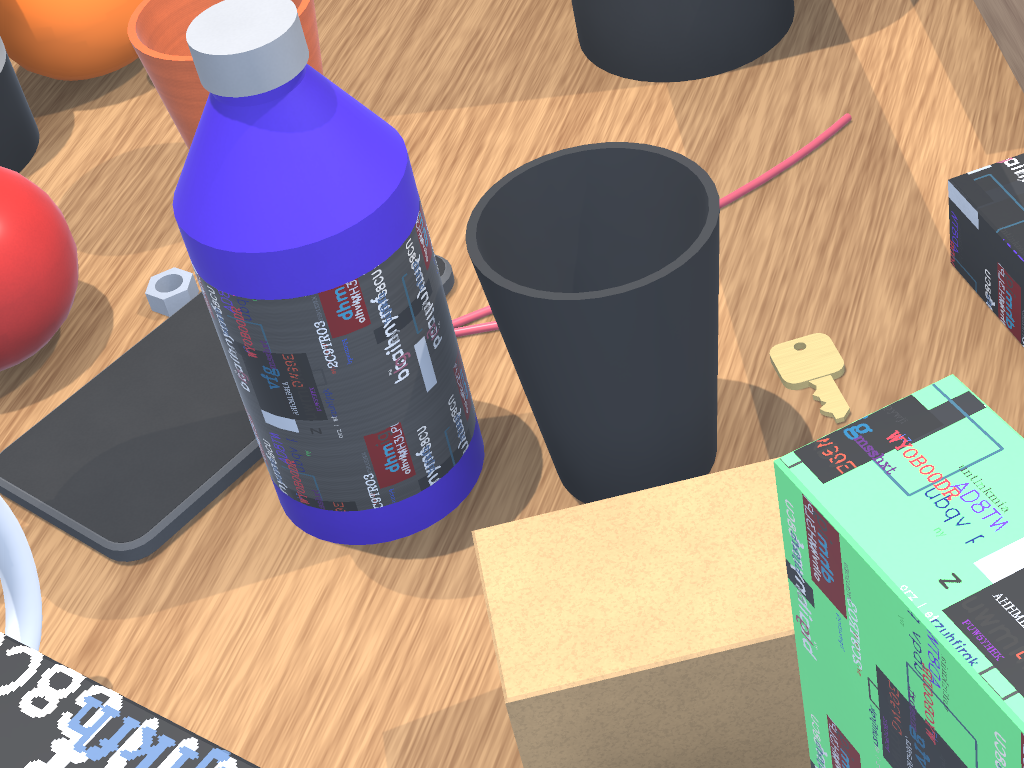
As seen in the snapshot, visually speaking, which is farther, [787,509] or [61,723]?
[787,509]

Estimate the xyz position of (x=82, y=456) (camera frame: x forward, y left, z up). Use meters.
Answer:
(0.625, 0.141, -0.024)

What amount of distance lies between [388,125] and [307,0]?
0.17 meters

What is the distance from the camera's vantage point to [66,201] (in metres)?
0.76

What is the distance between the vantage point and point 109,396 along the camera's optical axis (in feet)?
2.12

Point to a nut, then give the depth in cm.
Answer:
(171, 291), 68.4 cm

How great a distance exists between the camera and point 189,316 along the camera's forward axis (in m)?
0.67

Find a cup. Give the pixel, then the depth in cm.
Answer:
[619,345], 51.8 cm

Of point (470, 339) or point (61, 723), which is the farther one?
point (470, 339)

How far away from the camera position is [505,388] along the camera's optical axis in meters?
0.62

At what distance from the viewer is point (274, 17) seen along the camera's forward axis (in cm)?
49.9

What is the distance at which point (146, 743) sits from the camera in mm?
250

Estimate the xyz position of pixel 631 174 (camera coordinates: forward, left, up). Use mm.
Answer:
(557, -35, 61)

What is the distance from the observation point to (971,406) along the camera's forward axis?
1.092ft

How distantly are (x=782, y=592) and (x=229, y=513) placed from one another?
21.4cm

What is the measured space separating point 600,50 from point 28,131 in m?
0.24

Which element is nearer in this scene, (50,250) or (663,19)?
(50,250)

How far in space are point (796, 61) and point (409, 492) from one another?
0.879 ft

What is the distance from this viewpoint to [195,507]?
0.60 meters
